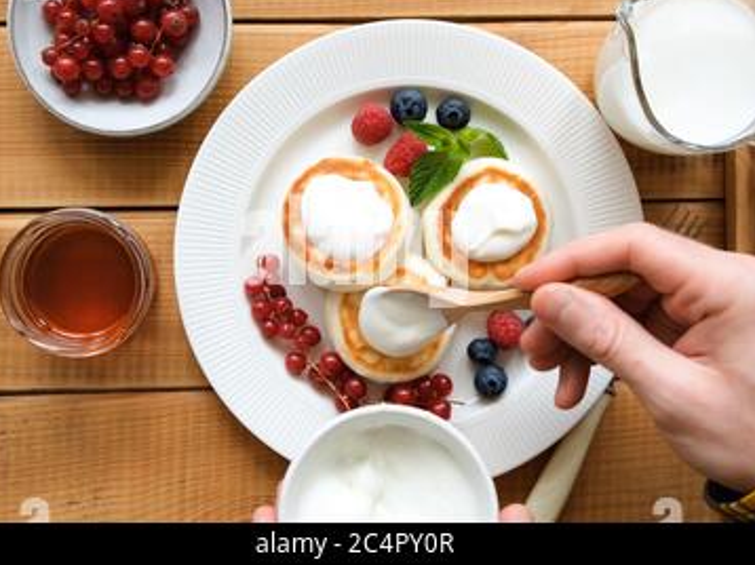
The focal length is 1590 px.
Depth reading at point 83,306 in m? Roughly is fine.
around 0.86 metres
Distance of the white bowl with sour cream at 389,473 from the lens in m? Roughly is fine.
around 0.80 metres
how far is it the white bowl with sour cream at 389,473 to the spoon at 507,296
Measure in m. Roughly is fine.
around 0.11 metres
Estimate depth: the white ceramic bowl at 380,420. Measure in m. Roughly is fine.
around 0.79 metres
